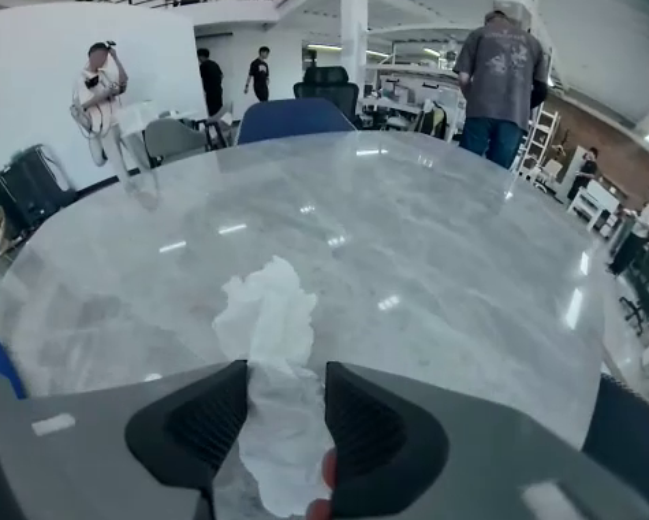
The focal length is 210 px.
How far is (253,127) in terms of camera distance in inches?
17.49

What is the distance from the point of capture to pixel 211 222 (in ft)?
0.67

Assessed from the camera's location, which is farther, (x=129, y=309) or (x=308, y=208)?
(x=308, y=208)

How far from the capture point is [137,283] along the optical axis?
13.8 centimetres

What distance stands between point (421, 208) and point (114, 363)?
1.039 feet

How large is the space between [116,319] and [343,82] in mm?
1826

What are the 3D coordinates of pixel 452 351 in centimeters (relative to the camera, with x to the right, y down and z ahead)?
(8.0, 5.4, 11.3)

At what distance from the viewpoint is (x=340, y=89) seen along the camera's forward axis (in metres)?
1.30

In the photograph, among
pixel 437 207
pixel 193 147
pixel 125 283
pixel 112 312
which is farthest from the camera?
pixel 193 147

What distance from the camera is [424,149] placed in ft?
1.41

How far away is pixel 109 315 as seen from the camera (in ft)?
0.37

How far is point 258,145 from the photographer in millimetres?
409

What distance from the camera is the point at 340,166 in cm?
31.9

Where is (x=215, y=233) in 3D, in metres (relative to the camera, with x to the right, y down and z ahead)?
(-0.109, -0.028, 0.190)

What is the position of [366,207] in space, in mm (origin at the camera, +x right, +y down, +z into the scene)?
(47, -58, 227)

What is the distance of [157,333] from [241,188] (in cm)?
21.3

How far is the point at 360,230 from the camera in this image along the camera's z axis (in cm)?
19.5

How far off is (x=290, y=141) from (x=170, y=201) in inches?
11.97

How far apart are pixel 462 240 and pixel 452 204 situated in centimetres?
7.6

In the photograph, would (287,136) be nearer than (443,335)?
No

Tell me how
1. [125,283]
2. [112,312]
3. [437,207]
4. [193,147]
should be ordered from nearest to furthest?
[112,312]
[125,283]
[437,207]
[193,147]

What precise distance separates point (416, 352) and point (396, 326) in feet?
0.06
